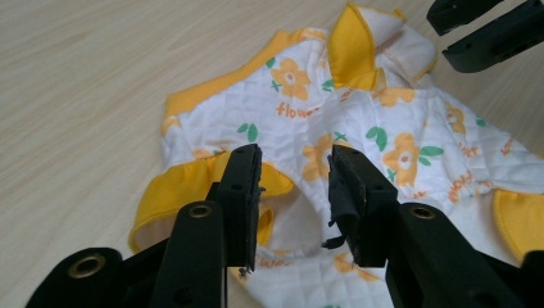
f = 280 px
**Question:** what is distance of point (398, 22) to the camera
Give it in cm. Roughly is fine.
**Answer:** Roughly 21cm.

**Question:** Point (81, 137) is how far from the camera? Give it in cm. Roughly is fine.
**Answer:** Roughly 17cm.

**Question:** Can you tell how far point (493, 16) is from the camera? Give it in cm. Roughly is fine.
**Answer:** Roughly 26cm.

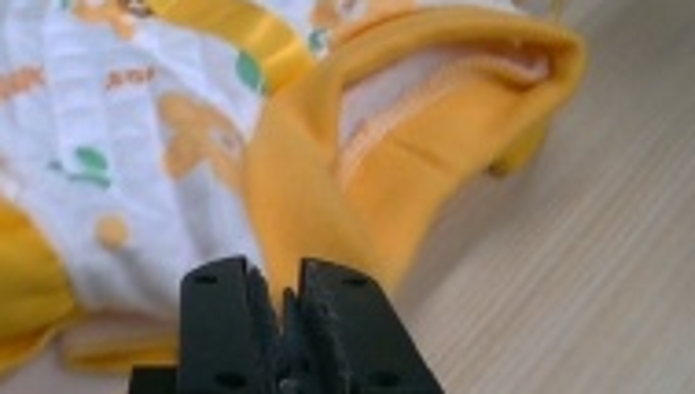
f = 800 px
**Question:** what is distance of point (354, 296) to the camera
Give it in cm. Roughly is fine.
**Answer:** Roughly 9cm.

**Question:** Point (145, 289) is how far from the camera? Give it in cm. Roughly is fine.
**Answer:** Roughly 14cm.

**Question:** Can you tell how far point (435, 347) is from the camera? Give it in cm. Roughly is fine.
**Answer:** Roughly 20cm.

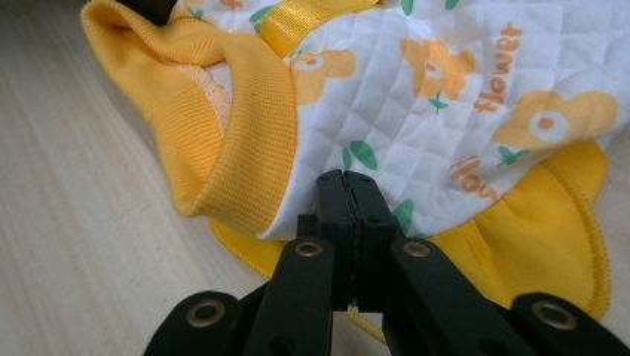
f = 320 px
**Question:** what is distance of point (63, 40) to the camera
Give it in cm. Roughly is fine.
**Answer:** Roughly 17cm.

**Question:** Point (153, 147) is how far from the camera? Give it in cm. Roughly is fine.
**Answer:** Roughly 14cm.

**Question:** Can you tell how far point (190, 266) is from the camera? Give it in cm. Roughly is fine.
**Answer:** Roughly 12cm.

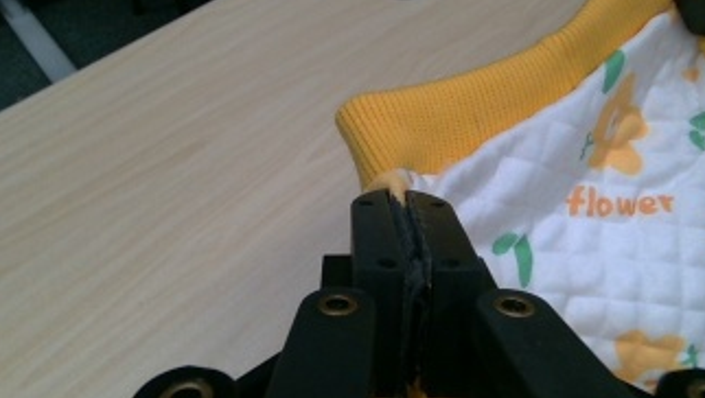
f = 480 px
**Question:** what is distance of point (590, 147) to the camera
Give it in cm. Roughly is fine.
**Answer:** Roughly 12cm.

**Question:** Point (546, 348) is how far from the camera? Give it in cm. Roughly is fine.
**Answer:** Roughly 6cm.

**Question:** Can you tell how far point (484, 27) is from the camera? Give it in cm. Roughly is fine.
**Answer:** Roughly 34cm.

